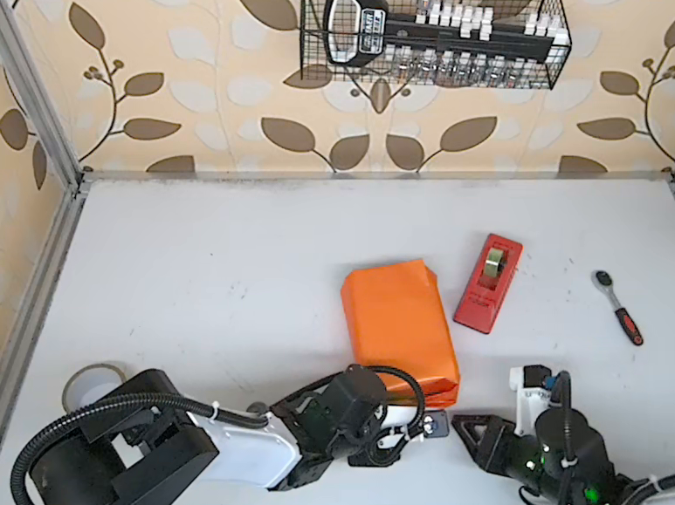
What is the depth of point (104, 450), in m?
0.500
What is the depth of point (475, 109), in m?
1.144
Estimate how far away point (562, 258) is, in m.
1.102
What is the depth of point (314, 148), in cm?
121.8
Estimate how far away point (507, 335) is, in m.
1.011
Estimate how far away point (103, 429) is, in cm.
49.3
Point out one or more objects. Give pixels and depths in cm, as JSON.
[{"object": "socket set black rail", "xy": [444, 42], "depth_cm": 86.0}, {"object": "ratchet wrench red handle", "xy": [602, 278], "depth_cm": 106.1}]
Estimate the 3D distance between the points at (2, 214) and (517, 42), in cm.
83.1
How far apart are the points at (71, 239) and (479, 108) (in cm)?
76.8
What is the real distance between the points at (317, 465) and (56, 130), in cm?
82.3
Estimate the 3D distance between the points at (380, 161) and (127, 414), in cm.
83.1
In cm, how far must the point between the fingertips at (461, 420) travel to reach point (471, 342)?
15.9
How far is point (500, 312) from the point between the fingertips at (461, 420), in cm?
22.0
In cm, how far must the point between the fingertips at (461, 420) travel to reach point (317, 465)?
28.4
